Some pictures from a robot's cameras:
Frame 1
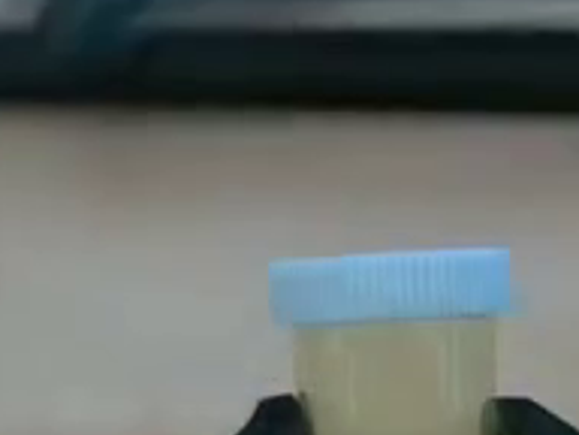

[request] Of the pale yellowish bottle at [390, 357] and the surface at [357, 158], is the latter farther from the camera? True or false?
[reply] True
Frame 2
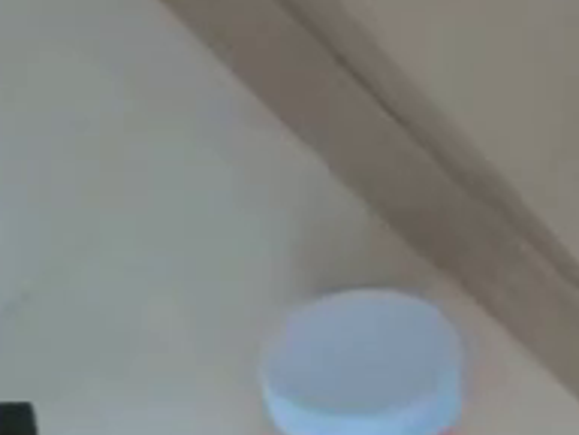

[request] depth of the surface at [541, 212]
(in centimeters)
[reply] Approx. 13.4 cm
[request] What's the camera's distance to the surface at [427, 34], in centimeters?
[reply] Approx. 12.2 cm
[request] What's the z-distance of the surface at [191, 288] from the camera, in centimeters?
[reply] Approx. 14.2 cm
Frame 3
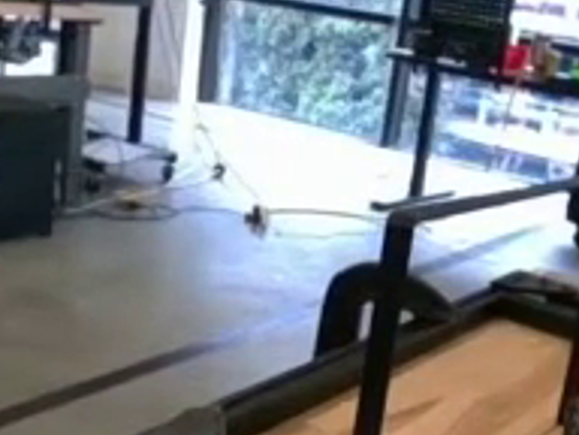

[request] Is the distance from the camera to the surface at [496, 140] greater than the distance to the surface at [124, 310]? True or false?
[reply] True
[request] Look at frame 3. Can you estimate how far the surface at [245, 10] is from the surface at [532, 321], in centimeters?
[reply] Approx. 421.0 cm
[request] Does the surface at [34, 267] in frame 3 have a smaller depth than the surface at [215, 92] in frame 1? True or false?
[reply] False
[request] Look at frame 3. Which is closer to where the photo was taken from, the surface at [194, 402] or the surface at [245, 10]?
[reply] The surface at [194, 402]
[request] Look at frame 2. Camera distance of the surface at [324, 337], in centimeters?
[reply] Approx. 13.4 cm
